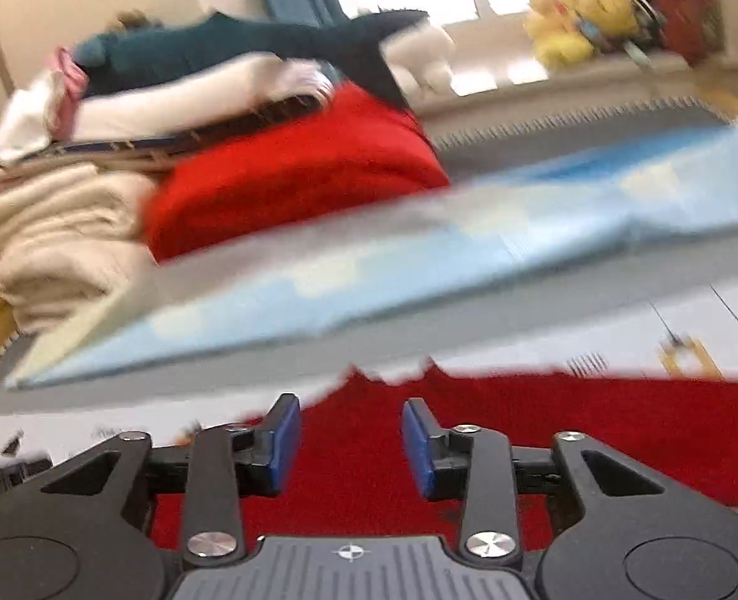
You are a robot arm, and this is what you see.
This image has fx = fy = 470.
Of the spot at (689,360) and the spot at (47,224), which has the smaller depth? Answer in a sentence. It looks like the spot at (689,360) is nearer.
Of the spot at (639,119) and the spot at (234,215), which has the smaller depth? Answer in a sentence. It looks like the spot at (234,215) is nearer.
Of the spot at (19,348) and the spot at (186,373), which has the smaller depth? Answer in a sentence. It looks like the spot at (186,373) is nearer.
What's the depth to the spot at (175,79)? Answer in a sentence. The spot at (175,79) sits about 89.5 centimeters away.
